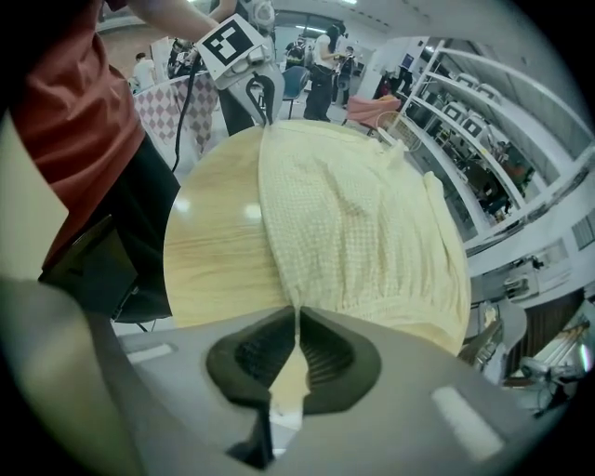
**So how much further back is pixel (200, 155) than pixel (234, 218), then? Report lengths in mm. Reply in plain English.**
Compared with pixel (234, 218), pixel (200, 155) is farther from the lens by 835 millimeters.

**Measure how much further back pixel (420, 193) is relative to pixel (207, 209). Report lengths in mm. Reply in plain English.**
Taking pixel (207, 209) as the reference, pixel (420, 193) is farther away by 115 millimeters.

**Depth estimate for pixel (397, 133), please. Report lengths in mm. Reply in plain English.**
Pixel (397, 133) appears at a camera distance of 1855 millimeters.

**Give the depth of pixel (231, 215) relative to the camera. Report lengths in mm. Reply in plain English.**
As far as I can tell, pixel (231, 215) is 170 millimeters from the camera.

